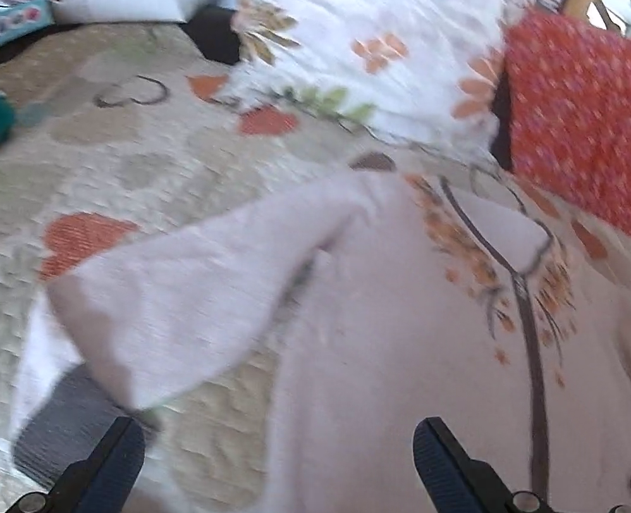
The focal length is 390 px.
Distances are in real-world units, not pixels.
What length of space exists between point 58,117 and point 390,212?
43.1 cm

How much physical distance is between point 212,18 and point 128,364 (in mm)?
654

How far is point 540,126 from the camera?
59.0 centimetres

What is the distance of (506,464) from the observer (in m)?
0.238

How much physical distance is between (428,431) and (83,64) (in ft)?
2.162

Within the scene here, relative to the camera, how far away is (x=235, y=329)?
26.8cm

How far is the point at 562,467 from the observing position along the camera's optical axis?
0.245m

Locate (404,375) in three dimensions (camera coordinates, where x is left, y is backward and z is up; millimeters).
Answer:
(-68, -276, -87)

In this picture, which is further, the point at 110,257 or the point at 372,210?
the point at 372,210

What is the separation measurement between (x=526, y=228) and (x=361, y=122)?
0.269 m

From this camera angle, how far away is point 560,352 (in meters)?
0.342

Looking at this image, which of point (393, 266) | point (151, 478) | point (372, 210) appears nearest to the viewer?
point (151, 478)

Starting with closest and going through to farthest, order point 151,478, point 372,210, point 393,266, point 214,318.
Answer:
point 151,478 → point 214,318 → point 393,266 → point 372,210

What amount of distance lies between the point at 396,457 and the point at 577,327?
29.5 centimetres

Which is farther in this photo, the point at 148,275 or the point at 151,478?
the point at 148,275

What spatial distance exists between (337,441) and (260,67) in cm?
50.9

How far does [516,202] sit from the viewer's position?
535 millimetres

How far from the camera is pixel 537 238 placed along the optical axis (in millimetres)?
451

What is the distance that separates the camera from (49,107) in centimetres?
41.1

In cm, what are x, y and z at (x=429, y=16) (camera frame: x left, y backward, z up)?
(-16.9, -46.7, 34.9)

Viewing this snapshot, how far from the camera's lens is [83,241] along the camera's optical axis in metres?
0.285

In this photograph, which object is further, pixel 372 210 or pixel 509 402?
pixel 372 210

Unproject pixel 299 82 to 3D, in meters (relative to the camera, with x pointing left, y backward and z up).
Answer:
(0.018, -0.524, 0.253)
